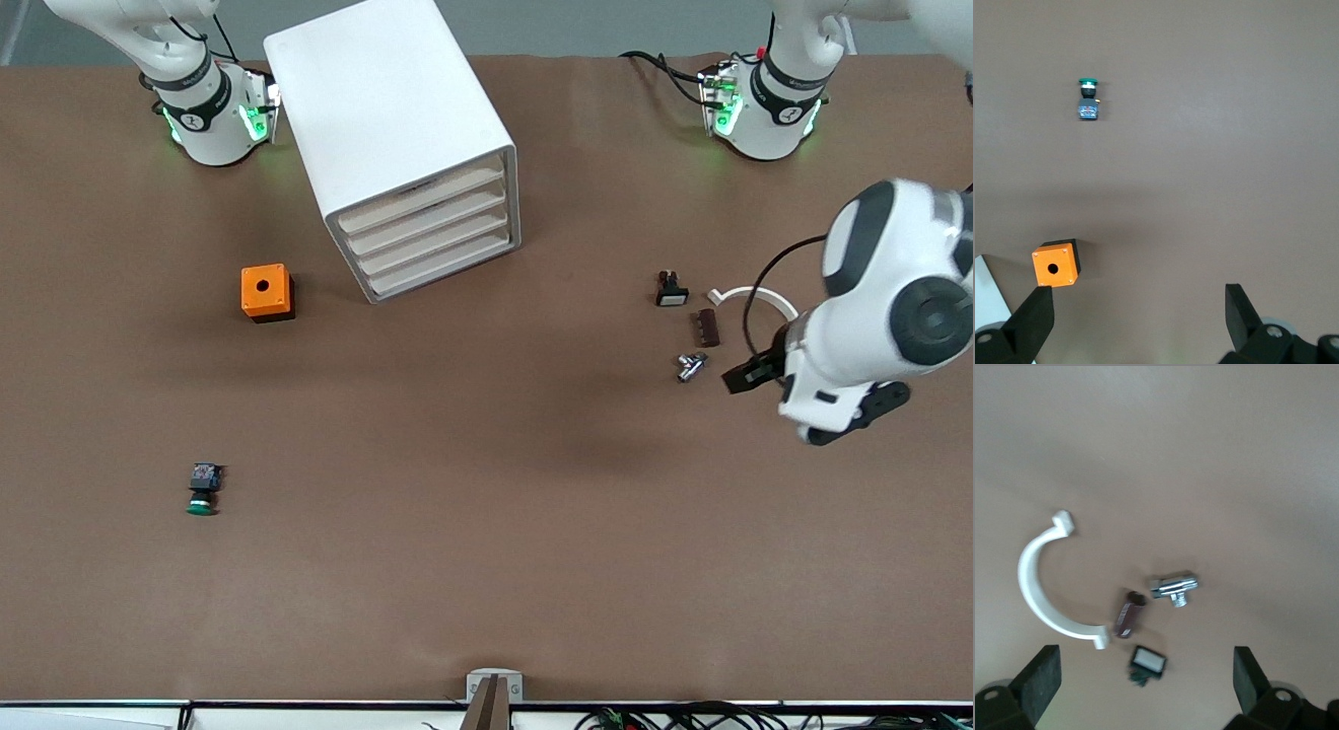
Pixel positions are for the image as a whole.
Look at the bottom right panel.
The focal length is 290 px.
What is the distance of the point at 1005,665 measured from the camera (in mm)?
499

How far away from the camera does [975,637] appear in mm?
487

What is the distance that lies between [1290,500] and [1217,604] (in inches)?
6.20

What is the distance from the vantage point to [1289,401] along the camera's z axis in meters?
0.288

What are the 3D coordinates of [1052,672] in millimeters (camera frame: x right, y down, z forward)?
(-51, 61, 144)

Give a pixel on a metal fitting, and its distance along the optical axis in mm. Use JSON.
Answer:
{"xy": [1174, 587], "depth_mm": 365}

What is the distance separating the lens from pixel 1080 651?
0.458m

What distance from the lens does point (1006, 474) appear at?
37.2cm

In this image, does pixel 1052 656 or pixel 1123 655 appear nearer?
pixel 1052 656

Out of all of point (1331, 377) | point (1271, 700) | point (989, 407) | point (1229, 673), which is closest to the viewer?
point (1271, 700)

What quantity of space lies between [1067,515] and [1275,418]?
0.263 metres

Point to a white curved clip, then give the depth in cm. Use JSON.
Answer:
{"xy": [1040, 593], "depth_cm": 42.7}

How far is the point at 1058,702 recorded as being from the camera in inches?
20.10

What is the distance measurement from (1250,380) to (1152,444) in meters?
0.117

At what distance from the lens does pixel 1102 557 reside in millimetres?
390

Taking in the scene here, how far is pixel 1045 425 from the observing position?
341mm

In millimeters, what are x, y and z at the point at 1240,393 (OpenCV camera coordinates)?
(84, -155, 293)

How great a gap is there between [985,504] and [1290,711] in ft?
1.370
